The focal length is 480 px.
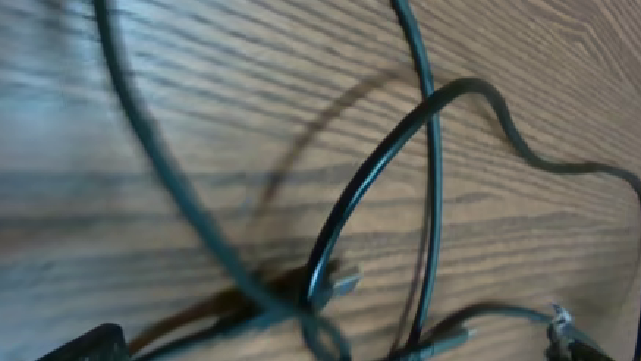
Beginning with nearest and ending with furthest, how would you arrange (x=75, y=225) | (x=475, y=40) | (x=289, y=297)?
(x=75, y=225) < (x=289, y=297) < (x=475, y=40)

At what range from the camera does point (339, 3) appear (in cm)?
14.3

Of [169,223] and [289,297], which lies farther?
[289,297]

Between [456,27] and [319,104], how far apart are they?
6.7 cm

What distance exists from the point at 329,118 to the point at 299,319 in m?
0.07

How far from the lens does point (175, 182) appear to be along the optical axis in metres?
0.13

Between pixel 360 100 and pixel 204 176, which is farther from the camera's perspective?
pixel 360 100

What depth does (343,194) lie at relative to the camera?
0.15m

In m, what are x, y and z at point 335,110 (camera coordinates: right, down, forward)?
(0.005, -0.022, 0.152)

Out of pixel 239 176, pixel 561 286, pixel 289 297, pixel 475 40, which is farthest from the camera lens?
pixel 561 286

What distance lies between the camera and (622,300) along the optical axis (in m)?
0.35

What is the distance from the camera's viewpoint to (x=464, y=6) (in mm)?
175

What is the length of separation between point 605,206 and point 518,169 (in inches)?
4.38

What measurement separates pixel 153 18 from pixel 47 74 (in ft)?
0.09

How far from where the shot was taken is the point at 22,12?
0.10m

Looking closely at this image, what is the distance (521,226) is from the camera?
0.24 m

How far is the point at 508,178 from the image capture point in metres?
0.22

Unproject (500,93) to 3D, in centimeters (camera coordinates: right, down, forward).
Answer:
(7.7, -3.7, 20.0)

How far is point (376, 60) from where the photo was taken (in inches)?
6.18

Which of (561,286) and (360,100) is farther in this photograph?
(561,286)

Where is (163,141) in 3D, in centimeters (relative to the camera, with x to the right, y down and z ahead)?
(-4.0, -1.0, 12.3)

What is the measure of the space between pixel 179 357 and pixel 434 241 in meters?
0.11
